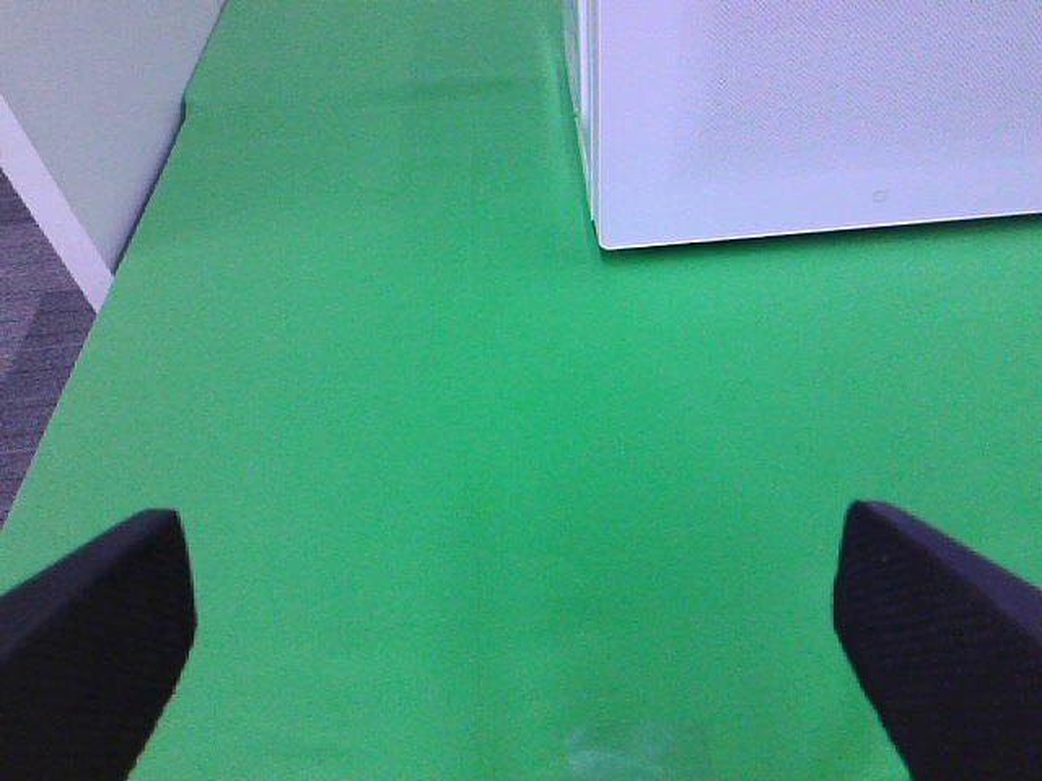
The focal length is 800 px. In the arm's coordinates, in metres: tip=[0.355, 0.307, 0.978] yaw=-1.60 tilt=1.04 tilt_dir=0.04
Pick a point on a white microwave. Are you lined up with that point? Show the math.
White microwave: at (798, 114)
Going straight down, the gripper lands: below the picture
Offset right in the picture ≈ 0.151 m
Offset up in the picture ≈ 0.359 m
Picture right, in the arm's axes = (cos(yaw), sin(yaw)) = (cos(-1.60), sin(-1.60)) = (-0.029, -1.000)
Picture up, in the arm's axes = (-sin(yaw), cos(yaw)) = (1.000, -0.029)
Move = offset right × picture right + offset up × picture up = 0.151 × (-0.029, -1.000) + 0.359 × (1.000, -0.029) = (0.355, -0.161) m
Target = tip + move = (0.355, 0.307) + (0.355, -0.161) = (0.710, 0.146) m
Distance to move = √(0.355² + (-0.161)²) = 0.390 m
Lined up (within 0.02 m)? 0.390 ≥ 0.02, so no
